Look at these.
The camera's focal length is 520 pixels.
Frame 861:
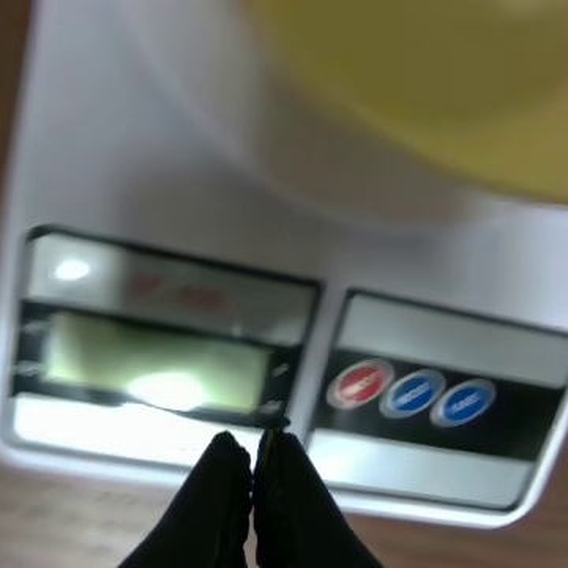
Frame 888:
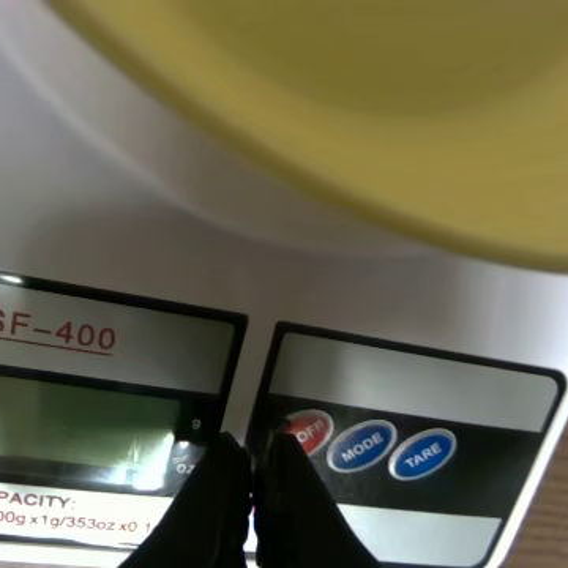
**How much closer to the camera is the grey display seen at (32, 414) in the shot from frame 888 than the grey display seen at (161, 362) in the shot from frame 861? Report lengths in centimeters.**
2.9 cm

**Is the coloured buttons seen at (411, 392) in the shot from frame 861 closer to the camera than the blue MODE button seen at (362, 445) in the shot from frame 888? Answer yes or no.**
No

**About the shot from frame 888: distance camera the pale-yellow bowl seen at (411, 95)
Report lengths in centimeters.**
About 8.6 cm

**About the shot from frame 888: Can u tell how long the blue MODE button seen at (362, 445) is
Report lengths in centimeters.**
About 1.5 cm

